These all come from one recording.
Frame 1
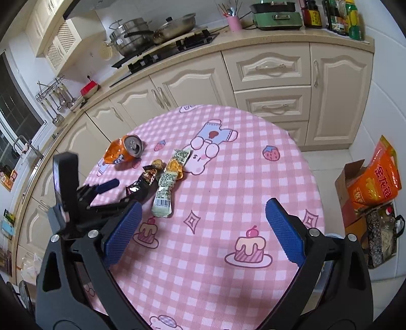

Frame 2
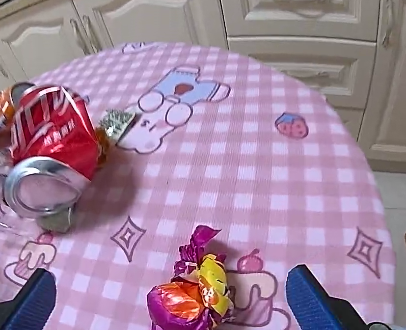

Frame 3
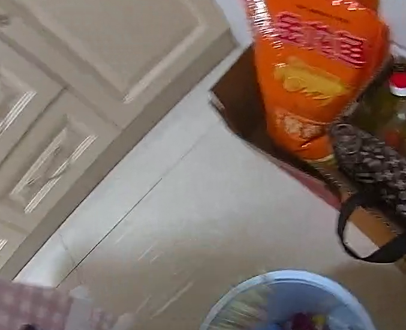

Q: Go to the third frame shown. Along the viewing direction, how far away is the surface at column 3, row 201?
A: About 34.2in.
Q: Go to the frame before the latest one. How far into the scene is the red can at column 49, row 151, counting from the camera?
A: About 7.5in.
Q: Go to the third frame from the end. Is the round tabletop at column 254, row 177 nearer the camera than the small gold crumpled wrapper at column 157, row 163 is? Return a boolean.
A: True
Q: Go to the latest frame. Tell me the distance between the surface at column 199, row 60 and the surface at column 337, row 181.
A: About 25.2in.
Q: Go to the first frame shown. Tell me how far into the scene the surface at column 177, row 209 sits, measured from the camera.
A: About 8.7in.
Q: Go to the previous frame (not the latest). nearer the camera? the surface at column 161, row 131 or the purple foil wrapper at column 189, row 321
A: The purple foil wrapper at column 189, row 321.
